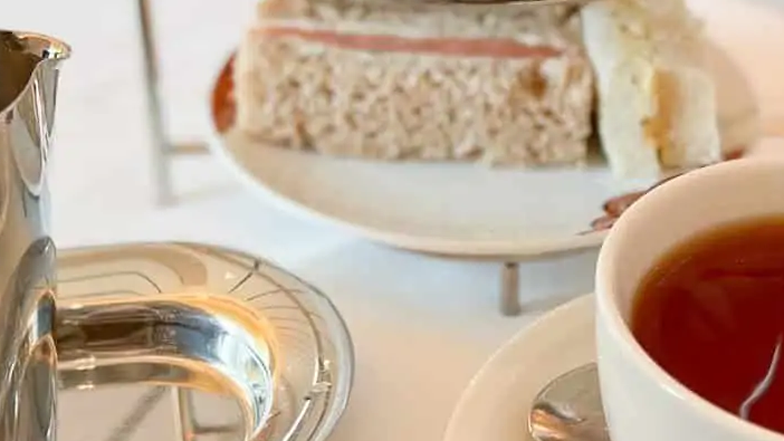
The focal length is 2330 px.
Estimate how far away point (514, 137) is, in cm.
68.8
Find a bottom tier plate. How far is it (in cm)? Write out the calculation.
Location: (458, 188)
Endpoints: (244, 183), (755, 142)
Size in the image = √((755 − 244)² + (183 − 142)²) = 513 px
Physical size ≈ 14.9 cm
Distance = focal length × physical size / size in the image = 2330 × 14.9 / 513 = 67.7 cm
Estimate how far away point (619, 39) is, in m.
0.680
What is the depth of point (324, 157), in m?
0.699
